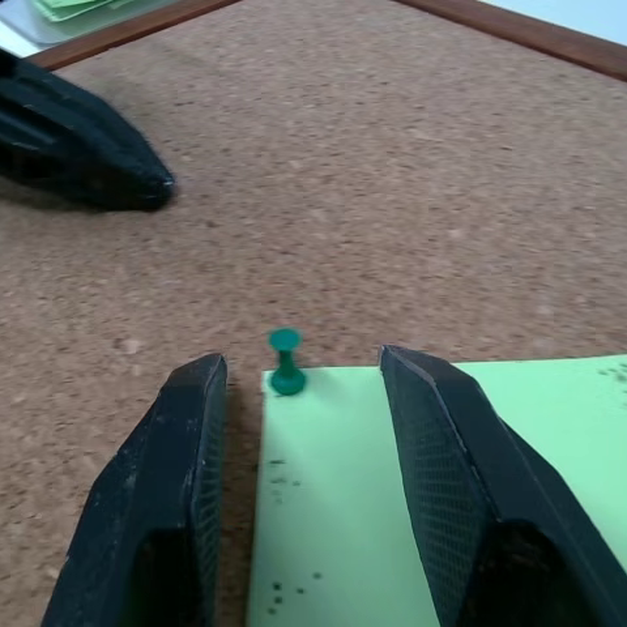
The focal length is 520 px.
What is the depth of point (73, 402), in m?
0.11
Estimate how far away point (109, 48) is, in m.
0.23
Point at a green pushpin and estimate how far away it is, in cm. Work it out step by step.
Location: (289, 379)
Edges: (286, 328), (288, 394)
Apparent size = √((288 − 286)² + (394 − 328)²) = 66 px
Actual size ≈ 1.4 cm
Distance = focal length × actual size ÷ apparent size = 520 × 1.4 ÷ 66 = 11.0 cm
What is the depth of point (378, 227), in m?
0.14
